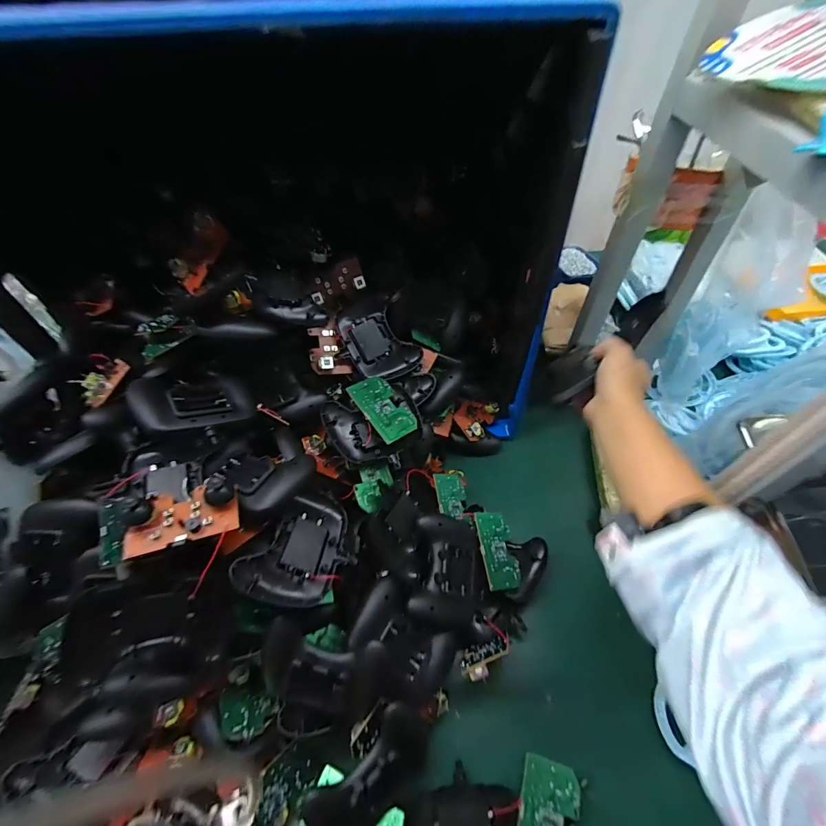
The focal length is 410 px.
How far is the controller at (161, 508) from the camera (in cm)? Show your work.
Edge pixels: (100, 530), (235, 491)
True size: about 13.0 cm
Size in the image = sqrt((235 - 100)^2 + (530 - 491)^2) = 141 px
Distance = focal length * true size / size in the image = 410 * 13.0 / 141 = 37.8 cm
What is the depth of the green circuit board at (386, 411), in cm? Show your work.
Edge pixels: (361, 381), (405, 437)
True size: about 9.0 cm
Size in the image = sqrt((405 - 361)^2 + (437 - 381)^2) = 71 px
Distance = focal length * true size / size in the image = 410 * 9.0 / 71 = 52.0 cm
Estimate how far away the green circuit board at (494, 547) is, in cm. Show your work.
Edge pixels: (488, 512), (507, 591)
True size: about 10.2 cm
Size in the image = sqrt((507 - 488)^2 + (591 - 512)^2) = 81 px
Distance = focal length * true size / size in the image = 410 * 10.2 / 81 = 51.6 cm
